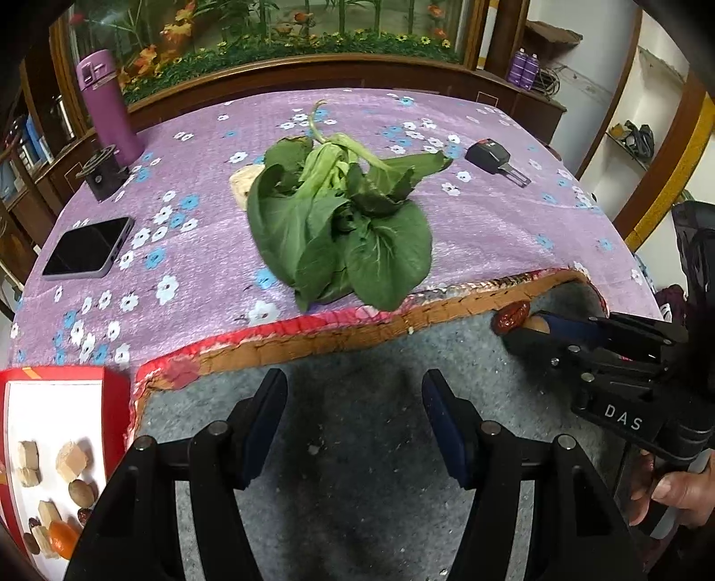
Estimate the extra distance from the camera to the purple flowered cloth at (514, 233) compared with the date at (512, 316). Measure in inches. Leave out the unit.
2.7
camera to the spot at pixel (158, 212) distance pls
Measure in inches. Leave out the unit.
8.9
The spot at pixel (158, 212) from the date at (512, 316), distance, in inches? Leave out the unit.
13.1
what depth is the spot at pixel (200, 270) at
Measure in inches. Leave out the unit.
7.4
